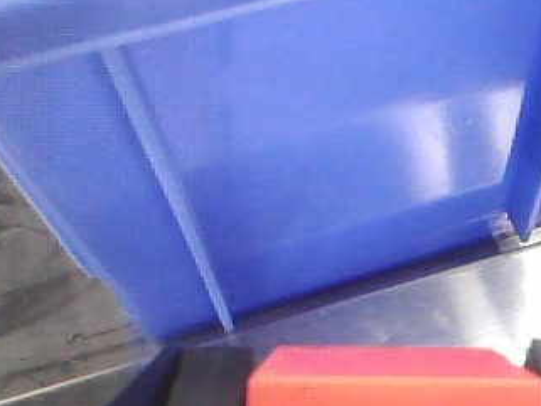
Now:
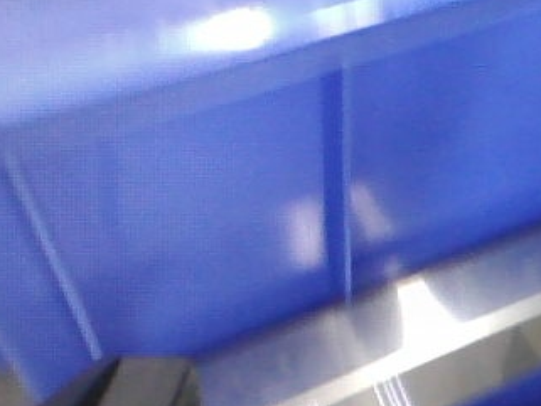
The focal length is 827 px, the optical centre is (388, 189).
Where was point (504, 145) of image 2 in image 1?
out of view
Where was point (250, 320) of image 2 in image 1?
[397, 251]
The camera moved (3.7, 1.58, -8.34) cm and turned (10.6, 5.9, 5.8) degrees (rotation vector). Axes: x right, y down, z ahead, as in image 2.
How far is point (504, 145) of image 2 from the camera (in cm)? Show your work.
Same point in image 1: out of view, so can't triangulate
Depth ≈ 34.6 cm
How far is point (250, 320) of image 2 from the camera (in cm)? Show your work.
Same point in image 1: (397, 251)
Lens distortion: small
With the camera's turn undone = (397, 251) rotated by (-10.6, -5.9, -5.8) degrees = (325, 412)
Disparity in y = 412 − 320 = 92 px
Pixels from centre = 412 − 189 = 223 px
Depth = (focal length × move down − pixels from centre × move ahead) ÷ disparity = (827 × 1.58 − 223 × (-8.34)) ÷ 92 = (1306.66 − (-1859.82)) ÷ 92 = 3166.48 ÷ 92 = 34.4 cm
